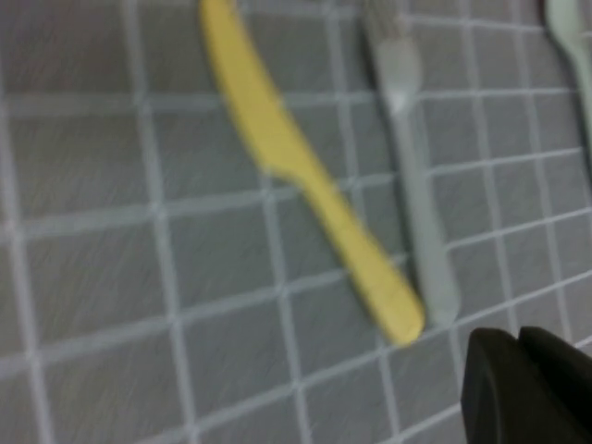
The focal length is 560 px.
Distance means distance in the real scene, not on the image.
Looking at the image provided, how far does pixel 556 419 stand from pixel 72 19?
0.201 meters

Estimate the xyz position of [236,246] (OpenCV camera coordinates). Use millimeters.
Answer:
(-23, 7, 231)

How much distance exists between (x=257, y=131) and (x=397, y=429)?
0.502ft

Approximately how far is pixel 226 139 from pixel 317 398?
0.118 m

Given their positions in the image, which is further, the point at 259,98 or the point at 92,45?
the point at 259,98

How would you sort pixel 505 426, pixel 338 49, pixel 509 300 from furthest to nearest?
1. pixel 509 300
2. pixel 338 49
3. pixel 505 426

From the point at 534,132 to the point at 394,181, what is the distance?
128mm

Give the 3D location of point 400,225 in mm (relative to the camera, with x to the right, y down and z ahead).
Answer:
(54, -3, 283)

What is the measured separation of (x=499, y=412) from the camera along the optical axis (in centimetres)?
8.1

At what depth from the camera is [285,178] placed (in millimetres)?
248

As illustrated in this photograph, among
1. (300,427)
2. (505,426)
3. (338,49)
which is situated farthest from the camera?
(338,49)

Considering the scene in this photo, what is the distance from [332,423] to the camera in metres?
0.246

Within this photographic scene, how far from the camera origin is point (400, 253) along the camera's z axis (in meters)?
0.281

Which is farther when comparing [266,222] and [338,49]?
[338,49]

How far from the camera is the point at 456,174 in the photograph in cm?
31.1

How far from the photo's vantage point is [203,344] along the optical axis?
218mm

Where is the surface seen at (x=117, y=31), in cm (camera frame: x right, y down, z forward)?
(-6.7, -7.6, 21.4)

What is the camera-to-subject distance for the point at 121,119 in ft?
0.692

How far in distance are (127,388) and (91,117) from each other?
99mm

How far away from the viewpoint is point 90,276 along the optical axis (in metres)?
0.198

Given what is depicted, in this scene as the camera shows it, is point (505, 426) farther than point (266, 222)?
No

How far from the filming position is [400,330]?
0.877 ft

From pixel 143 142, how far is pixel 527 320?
0.240 metres
